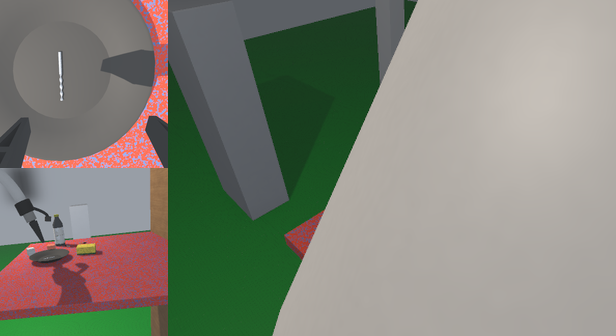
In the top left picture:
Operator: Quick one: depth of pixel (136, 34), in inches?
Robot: 6.7 inches
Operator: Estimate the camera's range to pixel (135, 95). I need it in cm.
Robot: 18.5 centimetres
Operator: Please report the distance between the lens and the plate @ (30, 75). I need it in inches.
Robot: 6.9 inches
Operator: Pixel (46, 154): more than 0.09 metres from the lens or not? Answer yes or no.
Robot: Yes
